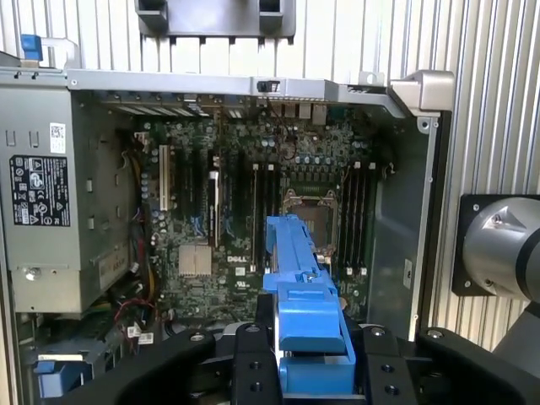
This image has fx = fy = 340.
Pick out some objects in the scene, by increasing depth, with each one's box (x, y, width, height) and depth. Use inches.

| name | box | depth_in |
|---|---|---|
| black plastic part | [357, 327, 61, 78] | 3.4 |
| black plastic part | [230, 323, 53, 82] | 3.4 |
| black plastic part | [51, 330, 164, 75] | 3.5 |
| black plastic part | [416, 328, 124, 77] | 3.7 |
| black plastic part | [207, 150, 15, 97] | 15.2 |
| black plastic part | [189, 148, 15, 70] | 17.8 |
| black plastic part | [254, 164, 13, 110] | 18.1 |
| black plastic part | [451, 194, 89, 102] | 19.5 |

